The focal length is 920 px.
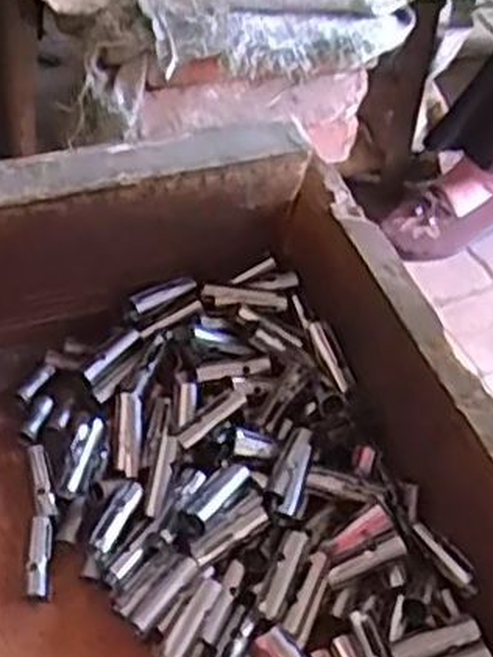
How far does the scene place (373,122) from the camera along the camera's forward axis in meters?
1.189

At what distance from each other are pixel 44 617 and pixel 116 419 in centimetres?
9.6

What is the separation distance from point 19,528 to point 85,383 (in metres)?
0.076

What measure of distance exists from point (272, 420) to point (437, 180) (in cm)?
87.8

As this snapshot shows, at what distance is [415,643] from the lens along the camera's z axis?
379 mm

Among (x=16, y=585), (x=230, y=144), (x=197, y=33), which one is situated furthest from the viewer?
(x=197, y=33)

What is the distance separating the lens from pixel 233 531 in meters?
0.385

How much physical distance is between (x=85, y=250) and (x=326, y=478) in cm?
15.2

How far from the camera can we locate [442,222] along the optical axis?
1.215 m

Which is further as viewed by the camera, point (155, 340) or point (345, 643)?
point (155, 340)

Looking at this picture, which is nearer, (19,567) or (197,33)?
(19,567)

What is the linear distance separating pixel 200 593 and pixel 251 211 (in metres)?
0.182

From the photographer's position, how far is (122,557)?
379 millimetres

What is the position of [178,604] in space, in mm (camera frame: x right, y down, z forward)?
(-28, 113, 369)

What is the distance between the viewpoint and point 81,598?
1.261ft

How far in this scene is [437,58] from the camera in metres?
1.235

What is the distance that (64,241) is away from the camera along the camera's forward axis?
1.356 ft

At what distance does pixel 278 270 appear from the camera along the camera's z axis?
0.480 meters

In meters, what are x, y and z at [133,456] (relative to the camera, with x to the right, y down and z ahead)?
(-0.052, 0.059, 0.421)

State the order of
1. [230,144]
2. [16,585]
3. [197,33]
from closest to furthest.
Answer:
[16,585] < [230,144] < [197,33]

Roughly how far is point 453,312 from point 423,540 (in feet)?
2.590

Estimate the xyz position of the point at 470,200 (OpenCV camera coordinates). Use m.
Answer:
(0.287, -0.164, 1.230)
